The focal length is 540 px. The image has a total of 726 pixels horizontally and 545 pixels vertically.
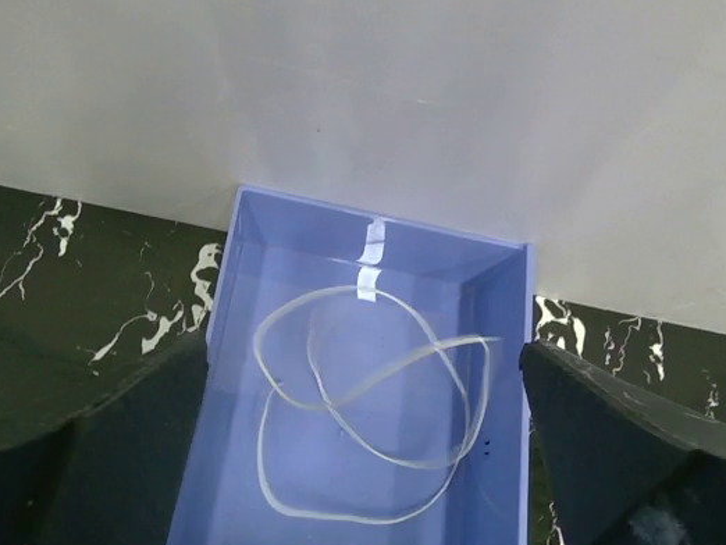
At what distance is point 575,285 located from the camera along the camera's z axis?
35.8 cm

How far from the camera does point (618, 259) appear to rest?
31.1cm

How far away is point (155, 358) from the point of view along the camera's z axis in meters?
0.123

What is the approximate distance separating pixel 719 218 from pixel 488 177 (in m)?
0.115

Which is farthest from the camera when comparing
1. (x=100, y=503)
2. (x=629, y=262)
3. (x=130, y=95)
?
(x=629, y=262)

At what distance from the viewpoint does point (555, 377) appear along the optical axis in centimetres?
12.3

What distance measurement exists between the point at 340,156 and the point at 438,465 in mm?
192

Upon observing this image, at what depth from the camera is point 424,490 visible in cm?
31.8

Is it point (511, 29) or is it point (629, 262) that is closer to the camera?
point (511, 29)

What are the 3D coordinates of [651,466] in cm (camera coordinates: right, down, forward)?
(4.4, 3.0, 8.0)

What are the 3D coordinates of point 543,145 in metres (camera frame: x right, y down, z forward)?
(0.075, -0.053, 0.223)

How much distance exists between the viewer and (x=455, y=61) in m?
0.187

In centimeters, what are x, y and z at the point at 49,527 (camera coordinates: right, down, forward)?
(-4.5, 3.6, 7.7)

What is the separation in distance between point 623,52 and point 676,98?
31mm

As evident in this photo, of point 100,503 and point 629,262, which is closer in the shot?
point 100,503

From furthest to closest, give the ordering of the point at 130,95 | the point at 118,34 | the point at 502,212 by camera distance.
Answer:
the point at 502,212 > the point at 130,95 > the point at 118,34

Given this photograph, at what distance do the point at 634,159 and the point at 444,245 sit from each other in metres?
0.119

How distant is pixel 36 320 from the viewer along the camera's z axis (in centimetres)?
31.3

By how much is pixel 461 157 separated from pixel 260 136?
9.0 cm

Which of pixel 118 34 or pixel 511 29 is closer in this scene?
pixel 511 29

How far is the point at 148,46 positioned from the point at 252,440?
0.209 metres

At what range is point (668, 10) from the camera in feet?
0.508

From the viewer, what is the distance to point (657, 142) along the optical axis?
0.210 metres
